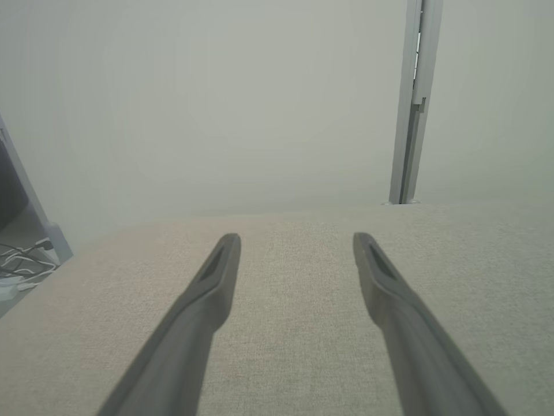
Seen from the camera, the spot at pixel <259, 25> lies further off than the spot at pixel <244, 382> by about 408 millimeters.
Seen from the camera, the spot at pixel <15, 210> lies further off than the spot at pixel <307, 318> by about 1249 millimeters.
Seen from the camera, the spot at pixel <516, 189> lies further off than the spot at pixel <435, 346> by about 641 millimeters.
Between the spot at pixel <307, 318> and the spot at pixel <244, 382>, the distance is 71 millimeters.
Between the spot at pixel <259, 25> and the spot at pixel <516, 189>, the distance is 762 millimeters.
The depth of the spot at pixel <83, 331> is 266 millimeters.
The spot at pixel <15, 210> and the spot at pixel <83, 331> sit about 1675 millimeters from each other.
